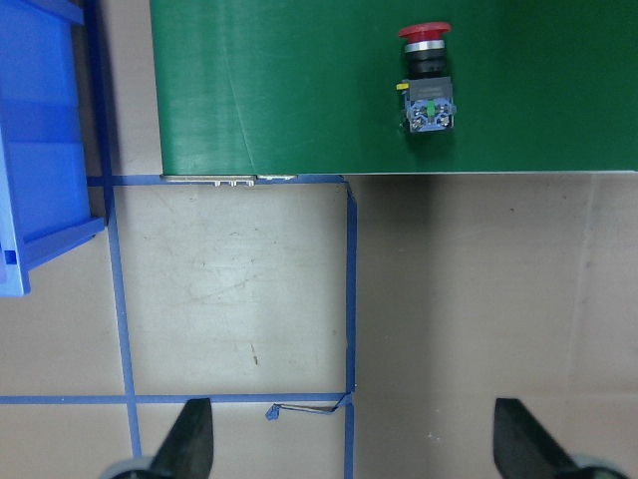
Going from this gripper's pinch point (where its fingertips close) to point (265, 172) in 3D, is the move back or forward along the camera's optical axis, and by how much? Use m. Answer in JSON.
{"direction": "forward", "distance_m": 0.223}

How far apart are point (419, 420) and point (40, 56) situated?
505 millimetres

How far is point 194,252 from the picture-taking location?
0.471m

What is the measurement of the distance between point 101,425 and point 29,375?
94 millimetres

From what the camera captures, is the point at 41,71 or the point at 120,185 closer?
the point at 41,71

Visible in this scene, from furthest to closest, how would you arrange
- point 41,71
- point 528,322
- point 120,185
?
point 528,322 > point 120,185 > point 41,71

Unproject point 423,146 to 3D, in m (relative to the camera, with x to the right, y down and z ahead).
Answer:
(0.083, -0.078, 0.380)

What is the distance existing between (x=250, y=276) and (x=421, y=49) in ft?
0.876

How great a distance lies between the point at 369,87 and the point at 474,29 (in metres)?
0.092

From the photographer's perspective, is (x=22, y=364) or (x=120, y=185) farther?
(x=22, y=364)

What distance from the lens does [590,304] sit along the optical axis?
0.488 meters

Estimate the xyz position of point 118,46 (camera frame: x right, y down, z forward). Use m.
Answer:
(-0.187, -0.179, 0.425)

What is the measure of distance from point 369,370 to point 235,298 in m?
0.164

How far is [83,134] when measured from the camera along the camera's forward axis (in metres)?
0.442

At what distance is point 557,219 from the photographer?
1.532 ft

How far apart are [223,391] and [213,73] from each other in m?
0.329

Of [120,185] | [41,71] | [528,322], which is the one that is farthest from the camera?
[528,322]

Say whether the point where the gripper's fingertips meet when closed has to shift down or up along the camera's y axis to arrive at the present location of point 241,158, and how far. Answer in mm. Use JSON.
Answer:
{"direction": "up", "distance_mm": 126}

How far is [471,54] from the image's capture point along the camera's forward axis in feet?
1.200

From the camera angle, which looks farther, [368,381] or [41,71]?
[368,381]

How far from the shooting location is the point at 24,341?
1.608 ft

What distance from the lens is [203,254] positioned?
471 millimetres

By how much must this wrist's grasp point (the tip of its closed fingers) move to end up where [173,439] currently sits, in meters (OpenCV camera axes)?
(-0.050, -0.007, -0.042)

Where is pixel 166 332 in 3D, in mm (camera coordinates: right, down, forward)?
(-164, 97, 490)

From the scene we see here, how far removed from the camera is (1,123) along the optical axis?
0.309 metres

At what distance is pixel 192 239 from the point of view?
46.7 centimetres

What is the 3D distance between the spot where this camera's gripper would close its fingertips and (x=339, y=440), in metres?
0.397
